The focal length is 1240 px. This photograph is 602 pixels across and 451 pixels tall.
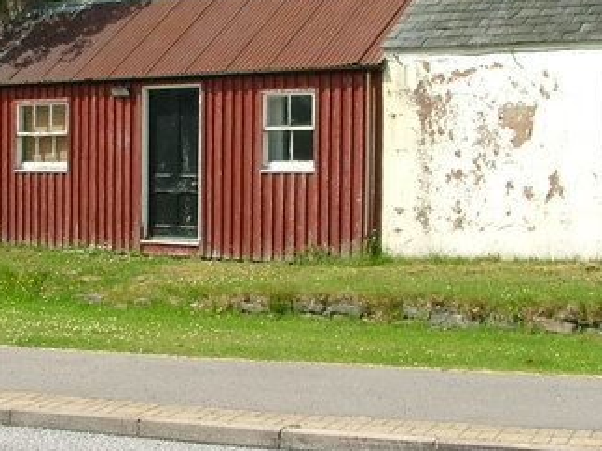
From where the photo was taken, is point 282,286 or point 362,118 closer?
point 282,286

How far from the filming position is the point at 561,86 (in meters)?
17.9

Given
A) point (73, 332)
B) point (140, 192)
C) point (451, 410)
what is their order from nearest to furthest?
1. point (451, 410)
2. point (73, 332)
3. point (140, 192)

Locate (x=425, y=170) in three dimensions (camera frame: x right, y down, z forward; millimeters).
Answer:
(1852, -824, 18737)

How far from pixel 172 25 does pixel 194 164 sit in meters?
2.96

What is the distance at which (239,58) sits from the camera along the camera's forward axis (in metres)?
20.1

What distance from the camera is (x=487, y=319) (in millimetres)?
14277

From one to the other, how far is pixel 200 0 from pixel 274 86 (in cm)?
385

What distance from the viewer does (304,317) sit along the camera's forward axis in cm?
1531

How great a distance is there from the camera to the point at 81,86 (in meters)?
21.5

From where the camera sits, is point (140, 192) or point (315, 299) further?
point (140, 192)

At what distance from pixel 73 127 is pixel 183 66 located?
2.58 metres

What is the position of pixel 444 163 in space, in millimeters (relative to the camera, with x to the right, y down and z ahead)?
(2115, -930, 18630)

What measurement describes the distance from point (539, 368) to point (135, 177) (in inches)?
434

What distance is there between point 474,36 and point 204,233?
214 inches

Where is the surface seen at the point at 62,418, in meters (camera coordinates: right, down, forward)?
(-1.76, 1.43, 9.16)

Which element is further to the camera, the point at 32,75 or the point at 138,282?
the point at 32,75

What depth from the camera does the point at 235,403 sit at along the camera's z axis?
9593 millimetres

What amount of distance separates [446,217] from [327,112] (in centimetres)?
245

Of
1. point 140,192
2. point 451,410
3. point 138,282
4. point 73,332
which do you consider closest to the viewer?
point 451,410

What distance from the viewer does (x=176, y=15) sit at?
22.3 meters

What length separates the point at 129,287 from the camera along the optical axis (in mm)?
16802

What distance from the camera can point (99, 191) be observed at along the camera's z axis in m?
21.4
